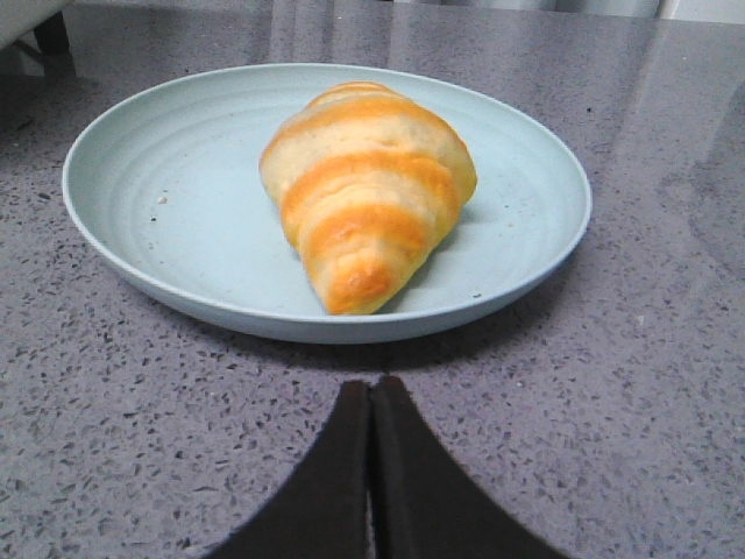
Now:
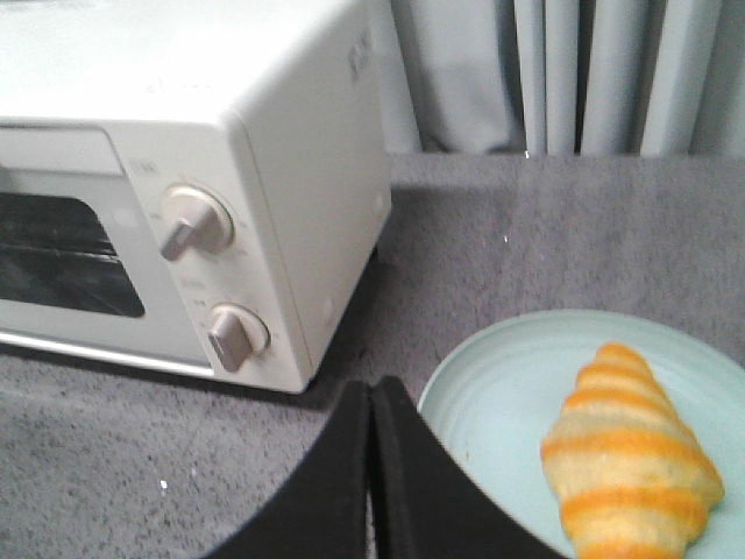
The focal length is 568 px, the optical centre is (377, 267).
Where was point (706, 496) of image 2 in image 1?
[455, 172]
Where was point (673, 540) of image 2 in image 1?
[420, 209]
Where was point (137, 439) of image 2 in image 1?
out of view
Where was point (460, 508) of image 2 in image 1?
on the gripper
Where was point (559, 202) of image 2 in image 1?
[307, 24]
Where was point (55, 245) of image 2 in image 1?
out of view
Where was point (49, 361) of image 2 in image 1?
out of view
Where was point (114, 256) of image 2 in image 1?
out of view
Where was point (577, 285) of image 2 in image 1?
hidden
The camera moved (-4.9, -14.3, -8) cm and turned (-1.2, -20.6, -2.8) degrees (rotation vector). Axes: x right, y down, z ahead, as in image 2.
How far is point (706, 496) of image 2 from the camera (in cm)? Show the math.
Same point in image 1: (455, 172)
Lens distortion: small
Corrected for the turn = (455, 172) rotated by (1.2, 20.6, 2.8) degrees = (691, 156)
Disparity in y = 156 - 496 = -340 px
Pixels from centre = 156 - 267 = -111 px
Depth = (focal length * move down - pixels from centre * move ahead) / disparity = (568 * (-14.3) - (-111) * (-8)) / (-340) = (-8122.4 - 888) / (-340) = -9010.4 / (-340) = 26.5 cm
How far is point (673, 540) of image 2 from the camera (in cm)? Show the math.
Same point in image 1: (420, 209)
Lens distortion: small
Corrected for the turn = (420, 209) rotated by (1.2, 20.6, 2.8) degrees = (645, 198)
Disparity in y = 198 - 540 = -342 px
Pixels from centre = 198 - 267 = -69 px
Depth = (focal length * move down - pixels from centre * move ahead) / disparity = (568 * (-14.3) - (-69) * (-8)) / (-342) = (-8122.4 - 552) / (-342) = -8674.4 / (-342) = 25.4 cm
